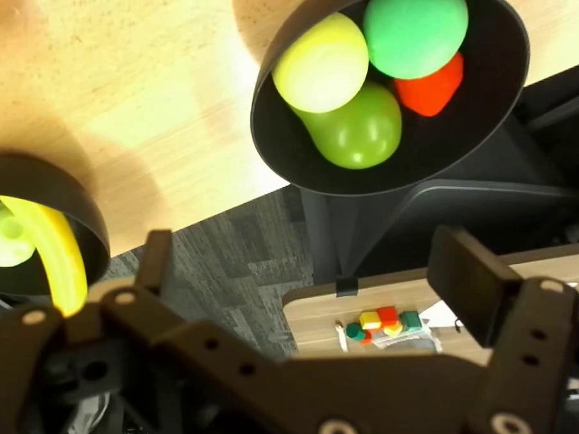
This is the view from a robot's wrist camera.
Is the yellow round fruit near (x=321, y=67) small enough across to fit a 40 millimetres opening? nope
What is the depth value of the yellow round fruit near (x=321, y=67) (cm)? 27.1 centimetres
